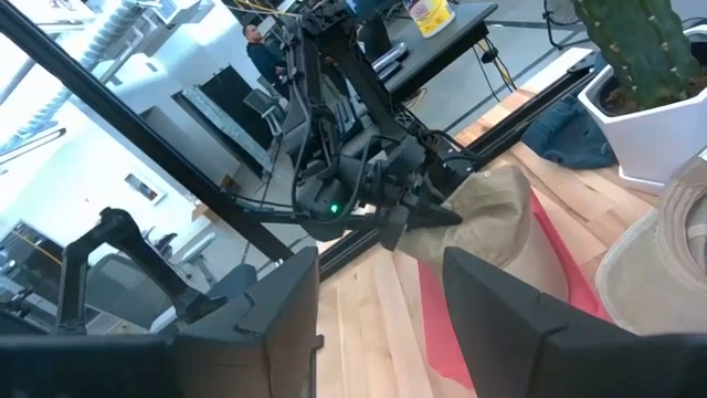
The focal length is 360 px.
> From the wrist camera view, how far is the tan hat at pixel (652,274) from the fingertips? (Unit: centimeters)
37.2
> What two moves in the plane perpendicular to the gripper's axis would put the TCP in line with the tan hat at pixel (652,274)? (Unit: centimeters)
right by 28.2 and down by 13.2
